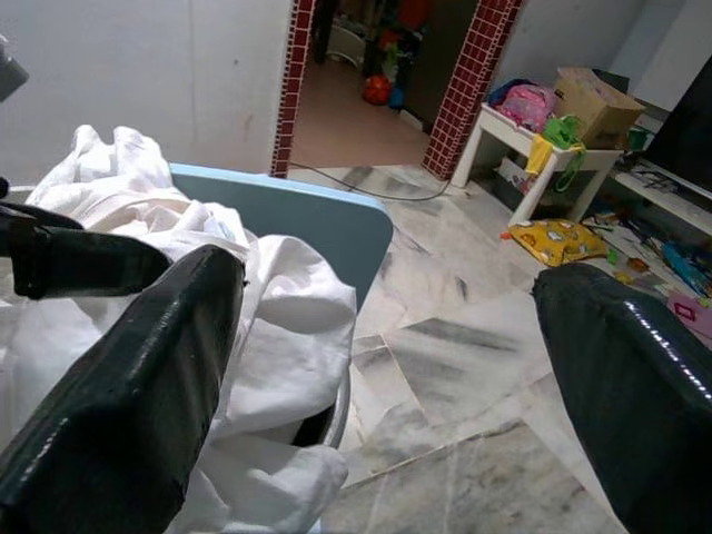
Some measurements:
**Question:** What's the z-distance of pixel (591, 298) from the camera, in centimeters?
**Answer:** about 7.8 centimeters

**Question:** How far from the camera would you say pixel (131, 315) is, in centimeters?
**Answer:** about 7.1 centimeters

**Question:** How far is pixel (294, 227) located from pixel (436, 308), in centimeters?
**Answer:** about 89.1 centimeters

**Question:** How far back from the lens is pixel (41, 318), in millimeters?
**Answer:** about 220 millimeters

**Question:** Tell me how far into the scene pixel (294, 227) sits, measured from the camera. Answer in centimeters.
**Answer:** about 50.8 centimeters

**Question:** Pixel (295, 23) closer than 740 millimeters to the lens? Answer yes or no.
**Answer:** no

